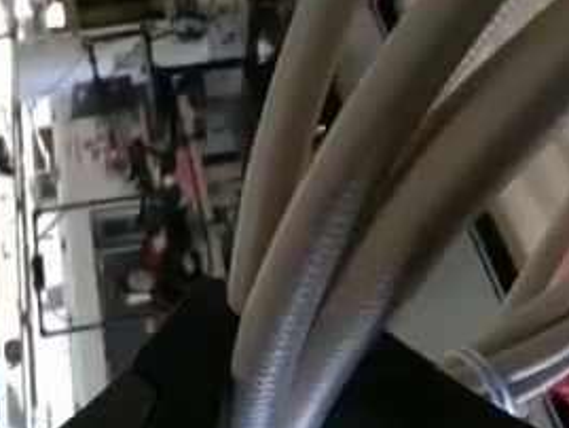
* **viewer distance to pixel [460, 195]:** 8 cm
